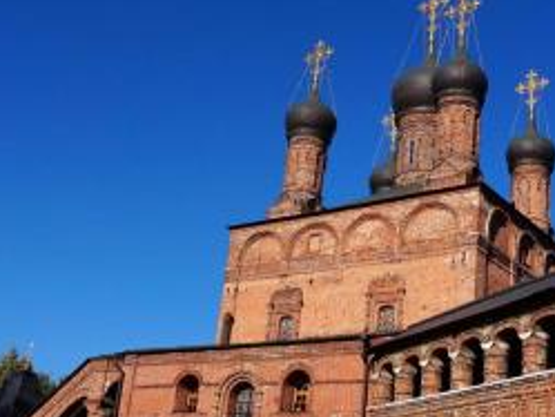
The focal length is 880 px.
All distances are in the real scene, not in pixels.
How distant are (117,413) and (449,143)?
1400 centimetres

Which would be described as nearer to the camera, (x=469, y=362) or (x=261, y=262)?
(x=469, y=362)

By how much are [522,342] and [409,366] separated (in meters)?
4.31

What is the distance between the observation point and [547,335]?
50.8 feet

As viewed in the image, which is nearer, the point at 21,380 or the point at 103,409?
the point at 103,409

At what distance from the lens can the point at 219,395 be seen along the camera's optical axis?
77.1ft

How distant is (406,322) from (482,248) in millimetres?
3193

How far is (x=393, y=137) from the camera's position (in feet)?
131

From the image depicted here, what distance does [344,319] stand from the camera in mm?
28171

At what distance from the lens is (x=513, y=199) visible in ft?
112

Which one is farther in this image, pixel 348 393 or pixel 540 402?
pixel 348 393

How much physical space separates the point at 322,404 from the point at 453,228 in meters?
8.21

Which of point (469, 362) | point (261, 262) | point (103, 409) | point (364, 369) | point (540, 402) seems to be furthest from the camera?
point (261, 262)

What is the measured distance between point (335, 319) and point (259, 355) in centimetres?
584

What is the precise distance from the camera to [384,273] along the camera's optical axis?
2782cm

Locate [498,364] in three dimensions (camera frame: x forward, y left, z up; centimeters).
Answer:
(1618, -411, -290)

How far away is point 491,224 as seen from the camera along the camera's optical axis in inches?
1064

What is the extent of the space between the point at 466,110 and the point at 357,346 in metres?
12.5

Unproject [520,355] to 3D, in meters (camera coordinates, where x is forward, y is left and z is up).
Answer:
(17.08, -4.78, -2.89)

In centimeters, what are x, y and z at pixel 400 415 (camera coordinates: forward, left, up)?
(1877, -264, -445)

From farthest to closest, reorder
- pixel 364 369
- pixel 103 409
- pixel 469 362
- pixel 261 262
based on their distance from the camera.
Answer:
pixel 261 262 > pixel 103 409 > pixel 364 369 > pixel 469 362

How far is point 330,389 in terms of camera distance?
21.1 meters

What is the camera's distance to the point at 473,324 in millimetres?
17064
